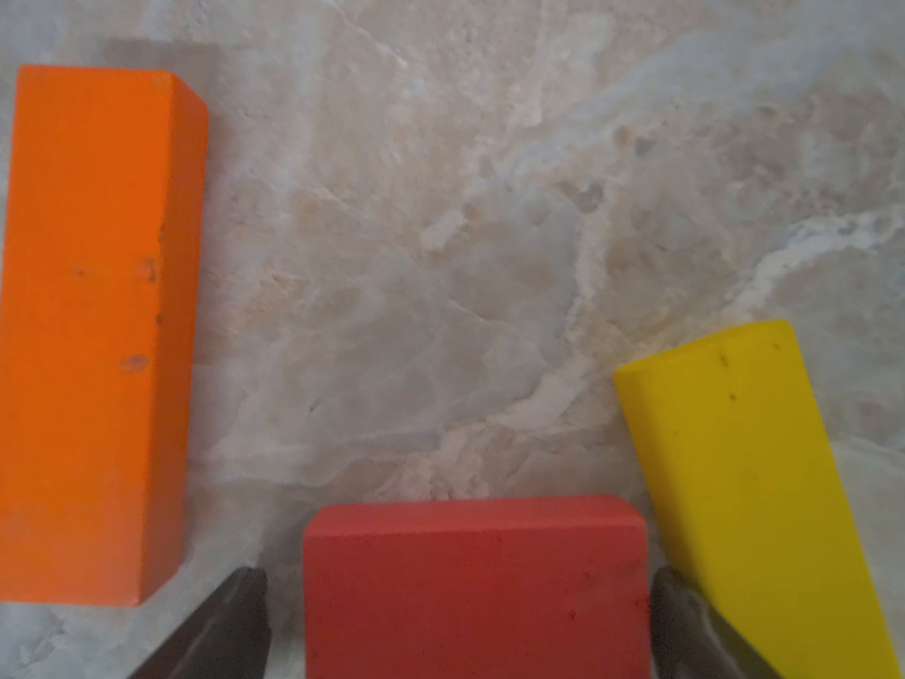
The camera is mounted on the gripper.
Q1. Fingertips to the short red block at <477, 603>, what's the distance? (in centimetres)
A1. around 0.9 cm

